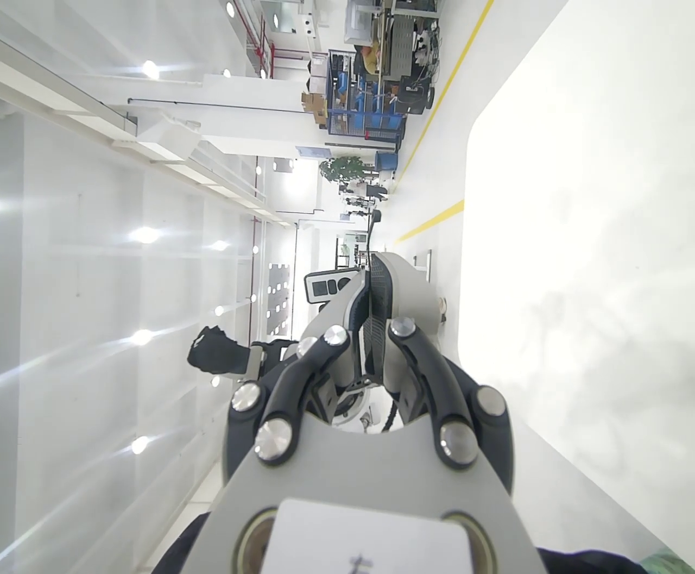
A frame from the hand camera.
1. checking depth order, the surface at column 201, row 247 or the surface at column 453, row 330 nearer the camera? Tell me briefly.
Should be the surface at column 453, row 330.
2. Given the surface at column 467, row 103 and the surface at column 655, row 158, return the one farther from the camera. Answer in a sentence.
The surface at column 467, row 103 sits farther back.
3. From this vantage point, how far off is the surface at column 176, row 443? A rough figure will do. Answer in a sentence.
It's roughly 5.0 m from the lens.
4. Not the pixel distance, the real one: how far is the surface at column 655, row 158 from the surface at column 112, row 161? A rough figure will do. Tell me briefly.
Best guess: 6.2 m.
5. Roughly how far is the surface at column 176, row 443 from the surface at column 201, row 247 in the actual scene? A rough figure will do. Answer in a sentence.
My estimate is 4.2 m.
6. Determine the distance from the surface at column 149, row 463 to the surface at column 453, row 330. A rough figure will do. Tell me briefly.
Estimated: 6.2 m.
